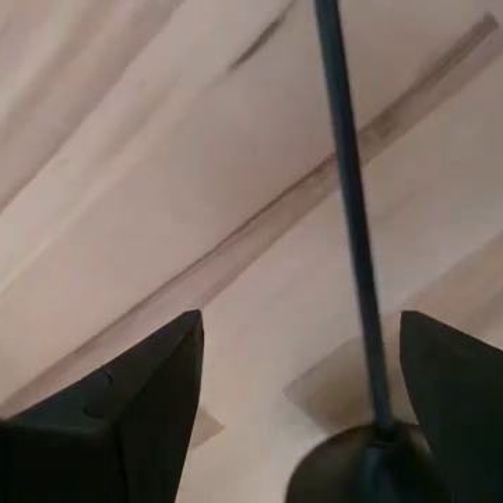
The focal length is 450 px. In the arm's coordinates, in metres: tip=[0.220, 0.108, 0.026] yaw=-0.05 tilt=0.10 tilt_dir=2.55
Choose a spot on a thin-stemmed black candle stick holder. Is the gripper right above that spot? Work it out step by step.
Thin-stemmed black candle stick holder: pixel (358, 239)
Going straight down, the gripper lands at: (306, 279)
Offset right in the picture ~ 0.016 m
Offset up in the picture ~ 0.014 m
Picture right, in the arm's axes = (cos(yaw), sin(yaw)) = (cos(-0.05), sin(-0.05)) = (0.999, -0.050)
Picture up, in the arm's axes = (-sin(yaw), cos(yaw)) = (0.050, 0.999)
Move = offset right * picture right + offset up * picture up = 0.016 * (0.999, -0.050) + 0.014 * (0.050, 0.999) = (0.017, 0.013) m
Target = tip + move = (0.220, 0.108) + (0.017, 0.013) = (0.237, 0.121) m
Distance to move = sqrt(0.017**2 + 0.013**2) = 0.021 m
Lined up (within 0.02 m)? 0.021 >= 0.02, so no
